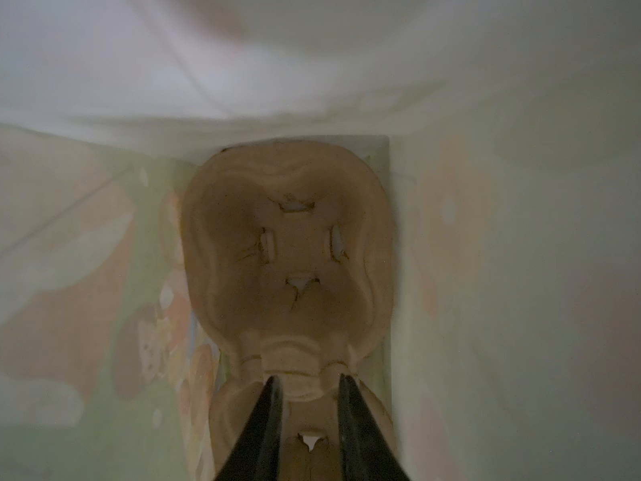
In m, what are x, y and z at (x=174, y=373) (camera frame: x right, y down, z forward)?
(-0.073, 0.062, 0.132)

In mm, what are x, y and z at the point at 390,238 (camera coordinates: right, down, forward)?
(34, -1, 133)

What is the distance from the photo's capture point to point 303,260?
0.542 feet

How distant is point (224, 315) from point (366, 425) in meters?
0.098

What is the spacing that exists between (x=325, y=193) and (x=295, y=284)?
0.056 metres

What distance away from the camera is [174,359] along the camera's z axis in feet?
0.434

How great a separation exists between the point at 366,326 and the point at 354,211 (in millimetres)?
54

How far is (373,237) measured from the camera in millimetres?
133

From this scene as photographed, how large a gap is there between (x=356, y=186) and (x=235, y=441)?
103mm

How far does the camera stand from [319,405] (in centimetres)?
14.5

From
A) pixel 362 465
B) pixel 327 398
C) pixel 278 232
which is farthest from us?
pixel 278 232

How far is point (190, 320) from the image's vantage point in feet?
0.481

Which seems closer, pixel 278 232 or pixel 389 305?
pixel 389 305

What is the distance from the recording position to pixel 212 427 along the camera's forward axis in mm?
150

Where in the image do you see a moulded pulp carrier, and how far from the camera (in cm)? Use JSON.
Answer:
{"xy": [289, 249], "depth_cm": 16.5}

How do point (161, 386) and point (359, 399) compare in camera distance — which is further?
point (161, 386)

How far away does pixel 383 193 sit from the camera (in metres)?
0.132

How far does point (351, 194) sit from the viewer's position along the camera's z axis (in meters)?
0.135
